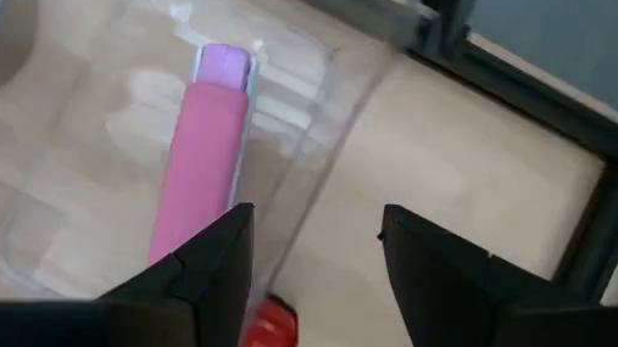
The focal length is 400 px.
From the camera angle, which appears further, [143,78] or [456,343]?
[143,78]

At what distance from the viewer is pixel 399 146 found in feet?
0.904

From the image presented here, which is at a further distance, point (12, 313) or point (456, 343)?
point (456, 343)

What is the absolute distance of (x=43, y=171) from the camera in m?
0.249

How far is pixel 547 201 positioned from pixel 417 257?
251 millimetres

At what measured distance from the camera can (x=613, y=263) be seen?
28.7 cm

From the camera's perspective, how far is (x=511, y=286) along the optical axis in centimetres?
6.6

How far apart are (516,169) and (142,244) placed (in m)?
0.263

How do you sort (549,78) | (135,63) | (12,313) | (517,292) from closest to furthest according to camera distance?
(12,313) < (517,292) < (135,63) < (549,78)

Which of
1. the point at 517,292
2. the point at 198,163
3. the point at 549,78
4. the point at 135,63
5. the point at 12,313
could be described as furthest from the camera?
the point at 549,78

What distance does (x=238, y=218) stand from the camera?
0.093 meters

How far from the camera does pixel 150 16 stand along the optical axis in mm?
250

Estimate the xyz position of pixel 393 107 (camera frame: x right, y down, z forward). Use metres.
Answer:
(0.057, -0.045, 0.274)

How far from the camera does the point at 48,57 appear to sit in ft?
0.794

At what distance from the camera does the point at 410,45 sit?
0.271 m

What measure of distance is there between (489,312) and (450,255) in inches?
0.59

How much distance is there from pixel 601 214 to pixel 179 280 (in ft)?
1.061

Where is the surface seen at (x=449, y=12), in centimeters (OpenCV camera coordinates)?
(9.2, -10.6, 26.1)

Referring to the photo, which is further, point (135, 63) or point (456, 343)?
point (135, 63)

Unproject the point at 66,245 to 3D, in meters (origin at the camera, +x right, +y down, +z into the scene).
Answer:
(-0.160, 0.047, 0.252)

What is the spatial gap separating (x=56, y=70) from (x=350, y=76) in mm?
193

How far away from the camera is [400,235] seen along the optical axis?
0.095 meters

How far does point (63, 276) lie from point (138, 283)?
0.780ft
